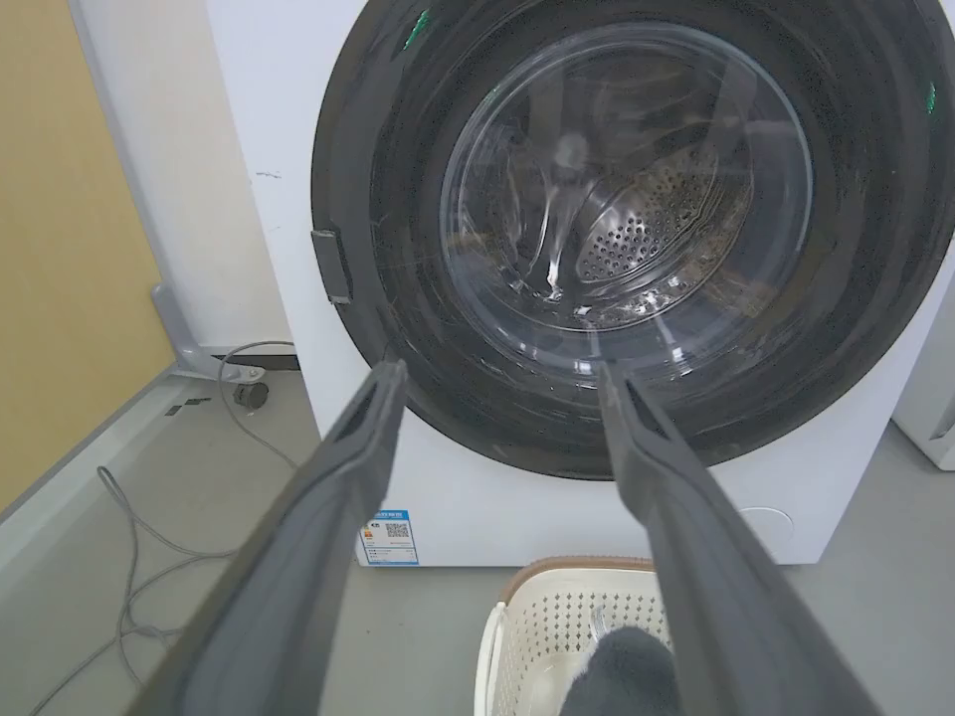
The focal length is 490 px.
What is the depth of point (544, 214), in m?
0.438
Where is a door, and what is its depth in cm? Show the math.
Position in the image: (873, 250)
Edges: (312, 240), (947, 240)
Size in the image = 947 - 312 = 635 px
Physical size ≈ 47.8 cm
Distance = focal length × physical size / size in the image = 490 × 47.8 / 635 = 36.9 cm
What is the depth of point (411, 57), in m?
0.317
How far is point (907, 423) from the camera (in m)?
0.848
